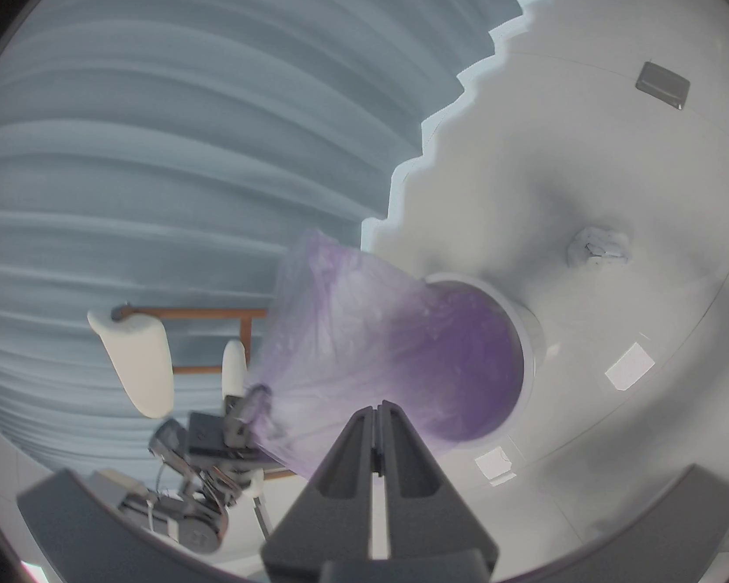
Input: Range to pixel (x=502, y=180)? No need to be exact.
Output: Maybe 43 centimeters.
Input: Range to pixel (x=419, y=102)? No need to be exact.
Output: Maybe 53 centimeters.
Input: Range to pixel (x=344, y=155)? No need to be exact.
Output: Maybe 58 centimeters.
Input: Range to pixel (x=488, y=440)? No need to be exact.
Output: Maybe 20 centimeters.
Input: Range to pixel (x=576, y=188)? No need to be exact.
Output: Maybe 30 centimeters.
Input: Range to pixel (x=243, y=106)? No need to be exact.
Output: Maybe 40 centimeters.
